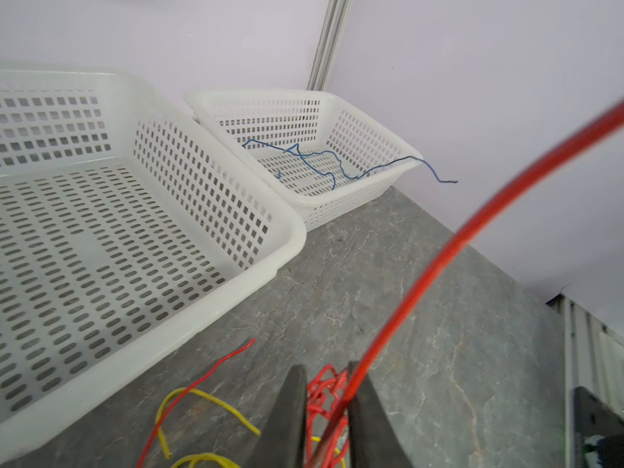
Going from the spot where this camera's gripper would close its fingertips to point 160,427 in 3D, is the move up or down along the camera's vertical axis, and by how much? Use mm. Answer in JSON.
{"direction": "down", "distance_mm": 88}

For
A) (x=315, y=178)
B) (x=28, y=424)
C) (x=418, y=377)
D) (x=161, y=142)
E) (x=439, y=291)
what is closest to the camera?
(x=28, y=424)

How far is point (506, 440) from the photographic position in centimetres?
27.7

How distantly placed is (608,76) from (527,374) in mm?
439

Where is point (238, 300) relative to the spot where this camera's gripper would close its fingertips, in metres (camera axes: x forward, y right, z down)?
(0.087, -0.053, -0.007)

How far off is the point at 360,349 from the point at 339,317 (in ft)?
0.134

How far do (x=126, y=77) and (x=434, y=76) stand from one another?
0.543m

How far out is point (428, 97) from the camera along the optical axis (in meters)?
0.559

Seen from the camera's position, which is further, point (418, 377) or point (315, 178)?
point (315, 178)

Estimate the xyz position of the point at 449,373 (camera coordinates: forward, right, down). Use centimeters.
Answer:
(31.2, 16.6, 15.7)

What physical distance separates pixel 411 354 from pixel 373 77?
57.9cm

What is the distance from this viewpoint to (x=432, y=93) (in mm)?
551

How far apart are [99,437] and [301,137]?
512 mm

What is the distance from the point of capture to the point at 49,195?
0.305 meters

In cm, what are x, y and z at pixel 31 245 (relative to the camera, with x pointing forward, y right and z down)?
(26.3, -26.8, 1.0)

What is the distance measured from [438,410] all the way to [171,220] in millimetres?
368

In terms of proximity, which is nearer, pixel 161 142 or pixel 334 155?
pixel 161 142

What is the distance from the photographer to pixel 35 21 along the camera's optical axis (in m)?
0.337

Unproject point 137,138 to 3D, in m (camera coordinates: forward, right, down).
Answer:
(0.365, -0.236, -0.121)

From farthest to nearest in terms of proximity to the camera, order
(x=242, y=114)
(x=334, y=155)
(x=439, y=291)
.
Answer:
(x=334, y=155) → (x=242, y=114) → (x=439, y=291)

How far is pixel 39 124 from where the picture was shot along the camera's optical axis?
0.309m

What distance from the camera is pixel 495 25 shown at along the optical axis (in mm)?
451

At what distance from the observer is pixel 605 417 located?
32.8 cm

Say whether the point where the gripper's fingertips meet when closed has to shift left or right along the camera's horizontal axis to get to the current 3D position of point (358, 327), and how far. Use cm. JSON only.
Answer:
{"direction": "right", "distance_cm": 5.5}

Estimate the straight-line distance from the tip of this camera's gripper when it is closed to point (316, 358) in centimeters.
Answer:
19.5

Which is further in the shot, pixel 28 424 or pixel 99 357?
pixel 99 357

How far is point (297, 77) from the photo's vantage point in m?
0.676
